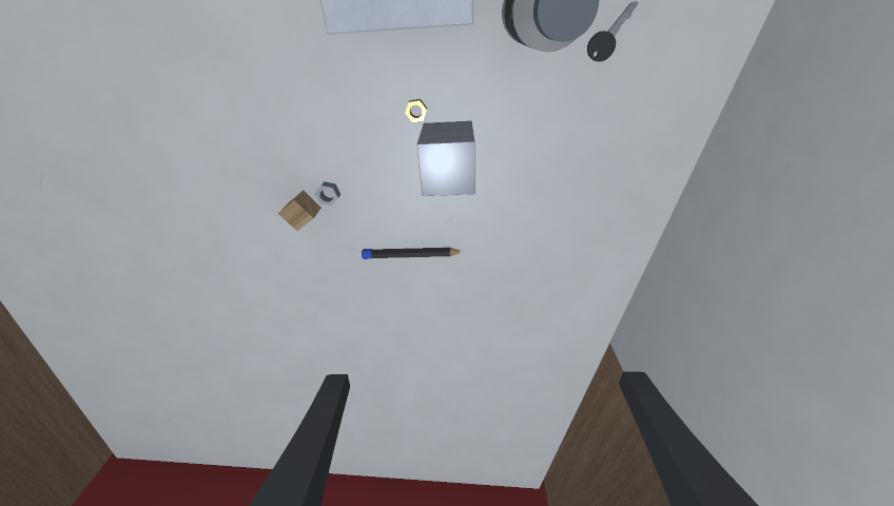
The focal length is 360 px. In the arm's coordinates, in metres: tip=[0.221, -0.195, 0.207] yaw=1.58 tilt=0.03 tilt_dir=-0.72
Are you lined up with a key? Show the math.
Key: at (607, 39)
Where the gripper would land: (468, 172)
Gap right in the picture ≈ 0.106 m
Gap up in the picture ≈ 0.082 m
Picture right, in the arm's axes = (cos(yaw), sin(yaw)) = (cos(1.58), sin(1.58)) = (-0.009, 1.000)
Picture up, in the arm's axes = (-sin(yaw), cos(yaw)) = (-1.000, -0.009)
Move = gap right × picture right + gap up × picture up = 0.106 × (-0.009, 1.000) + 0.082 × (-1.000, -0.009) = (-0.083, 0.105) m
Goal = tip + move = (0.221, -0.195) + (-0.083, 0.105) = (0.138, -0.090) m
Distance to move = √((-0.083)² + 0.105²) = 0.134 m
Lined up (within 0.02 m)? 0.134 ≥ 0.02, so no
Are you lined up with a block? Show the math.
Block: at (447, 158)
Where the gripper would land: (468, 172)
Gap right in the picture ≈ -0.016 m
Gap up in the picture ≈ 0.010 m
Picture right, in the arm's axes = (cos(yaw), sin(yaw)) = (cos(1.58), sin(1.58)) = (-0.009, 1.000)
Picture up, in the arm's axes = (-sin(yaw), cos(yaw)) = (-1.000, -0.009)
Move = gap right × picture right + gap up × picture up = -0.016 × (-0.009, 1.000) + 0.010 × (-1.000, -0.009) = (-0.010, -0.016) m
Goal = tip + move = (0.221, -0.195) + (-0.010, -0.016) = (0.211, -0.211) m
Distance to move = √((-0.010)² + (-0.016)²) = 0.019 m
Lined up (within 0.02 m)? 0.019 < 0.02, so yes
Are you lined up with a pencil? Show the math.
Pencil: at (408, 252)
Where the gripper would land: (468, 172)
Gap right in the picture ≈ -0.060 m
Gap up in the picture ≈ -0.106 m
Picture right, in the arm's axes = (cos(yaw), sin(yaw)) = (cos(1.58), sin(1.58)) = (-0.009, 1.000)
Picture up, in the arm's axes = (-sin(yaw), cos(yaw)) = (-1.000, -0.009)
Move = gap right × picture right + gap up × picture up = -0.060 × (-0.009, 1.000) + (-0.106) × (-1.000, -0.009) = (0.107, -0.059) m
Goal = tip + move = (0.221, -0.195) + (0.107, -0.059) = (0.328, -0.254) m
Distance to move = √(0.107² + (-0.059)²) = 0.122 m
Lined up (within 0.02 m)? 0.122 ≥ 0.02, so no
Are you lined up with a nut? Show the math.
Nut: at (411, 115)
Where the gripper would land: (468, 172)
Gap right in the picture ≈ -0.047 m
Gap up in the picture ≈ 0.029 m
Picture right, in the arm's axes = (cos(yaw), sin(yaw)) = (cos(1.58), sin(1.58)) = (-0.009, 1.000)
Picture up, in the arm's axes = (-sin(yaw), cos(yaw)) = (-1.000, -0.009)
Move = gap right × picture right + gap up × picture up = -0.047 × (-0.009, 1.000) + 0.029 × (-1.000, -0.009) = (-0.029, -0.047) m
Goal = tip + move = (0.221, -0.195) + (-0.029, -0.047) = (0.192, -0.242) m
Distance to move = √((-0.029)² + (-0.047)²) = 0.055 m
Lined up (within 0.02 m)? 0.055 ≥ 0.02, so no
